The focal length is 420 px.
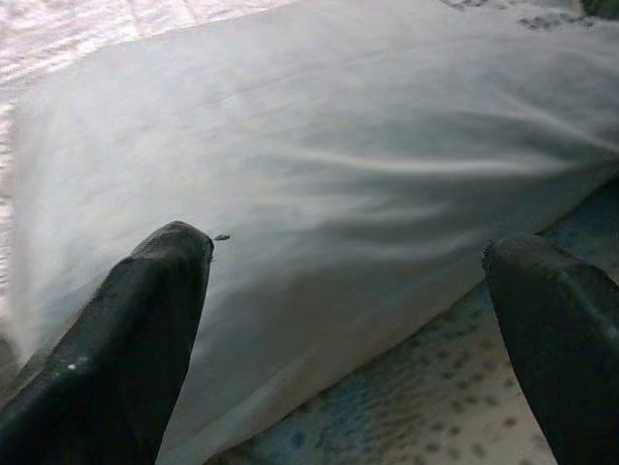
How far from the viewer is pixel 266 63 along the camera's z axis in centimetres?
24.7

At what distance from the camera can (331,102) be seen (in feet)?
0.745

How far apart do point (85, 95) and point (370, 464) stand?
0.915 ft

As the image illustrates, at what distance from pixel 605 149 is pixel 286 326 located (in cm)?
26.7

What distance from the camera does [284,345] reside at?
184 millimetres

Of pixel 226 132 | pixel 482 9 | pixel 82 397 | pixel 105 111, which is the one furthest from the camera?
pixel 482 9

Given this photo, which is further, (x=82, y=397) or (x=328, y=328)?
(x=328, y=328)

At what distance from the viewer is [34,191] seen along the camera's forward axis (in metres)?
0.225

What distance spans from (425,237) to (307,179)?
2.85 inches

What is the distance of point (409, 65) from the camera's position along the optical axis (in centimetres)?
25.5

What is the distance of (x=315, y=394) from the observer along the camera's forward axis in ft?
0.814

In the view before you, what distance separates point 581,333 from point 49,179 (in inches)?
9.56

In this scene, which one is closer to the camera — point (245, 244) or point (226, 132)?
point (245, 244)

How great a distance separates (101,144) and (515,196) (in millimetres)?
240

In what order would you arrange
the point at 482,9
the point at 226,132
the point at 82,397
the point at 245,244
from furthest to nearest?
the point at 482,9 > the point at 226,132 > the point at 245,244 > the point at 82,397

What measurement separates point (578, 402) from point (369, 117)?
0.600ft

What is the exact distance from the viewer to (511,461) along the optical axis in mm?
247

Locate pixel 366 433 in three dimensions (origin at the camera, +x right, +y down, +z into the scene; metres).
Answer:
(0.034, 0.120, 0.251)

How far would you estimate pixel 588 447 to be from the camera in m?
0.065

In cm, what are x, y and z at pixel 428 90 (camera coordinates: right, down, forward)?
(7.1, -8.4, 24.5)

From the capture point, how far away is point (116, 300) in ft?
0.212

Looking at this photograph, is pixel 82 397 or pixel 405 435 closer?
pixel 82 397

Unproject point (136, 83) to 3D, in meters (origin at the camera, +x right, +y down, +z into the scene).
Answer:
(-0.103, -0.089, 0.252)
